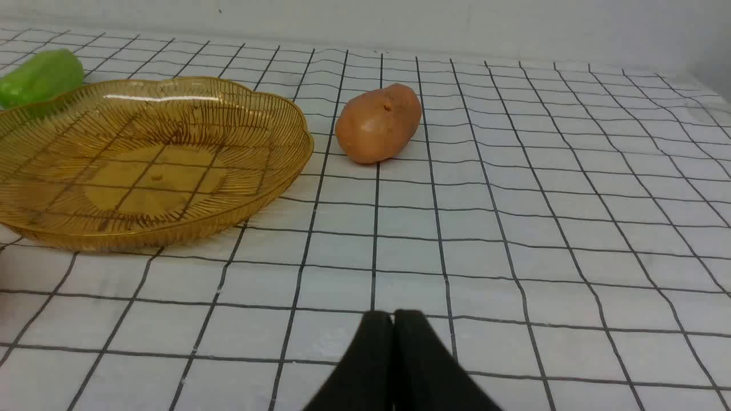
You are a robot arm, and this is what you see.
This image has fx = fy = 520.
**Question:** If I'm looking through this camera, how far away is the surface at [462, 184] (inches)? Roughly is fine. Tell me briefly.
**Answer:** Around 18 inches.

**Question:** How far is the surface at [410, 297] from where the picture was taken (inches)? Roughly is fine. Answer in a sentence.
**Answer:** I'd say 13 inches.

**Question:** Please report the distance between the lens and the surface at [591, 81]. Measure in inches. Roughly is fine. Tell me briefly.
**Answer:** Close to 27 inches.

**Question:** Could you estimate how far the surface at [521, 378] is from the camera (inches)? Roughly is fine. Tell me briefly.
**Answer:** Somewhere near 11 inches.

